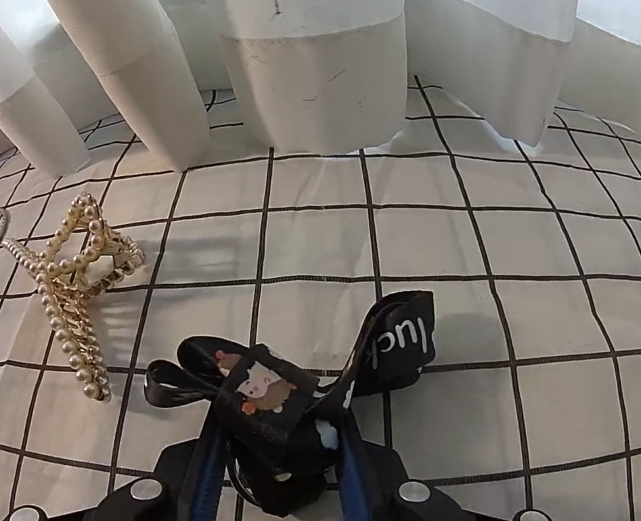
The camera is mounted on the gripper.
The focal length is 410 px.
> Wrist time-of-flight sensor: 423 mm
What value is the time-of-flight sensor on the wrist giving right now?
The wrist time-of-flight sensor reads 423 mm.
> quick check: the point at [59, 323] or the black printed strap at [277, 399] closer to cam?
black printed strap at [277, 399]
> Guess how far the point at [44, 236] is from the lens. Measure in mm. Digits only.
195
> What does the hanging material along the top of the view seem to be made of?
White fabric
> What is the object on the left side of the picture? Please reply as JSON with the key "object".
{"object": "pearl bead hair claw clip"}
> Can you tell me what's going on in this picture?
A gripper at the bottom edge holds a folded black printed strap above a white cloth with a black grid pattern, with a beaded accessory lying to the left and white curtains hanging behind.
> Find the distance between the point at [40, 23] and the camera. Measure in mm. Digits only.
203
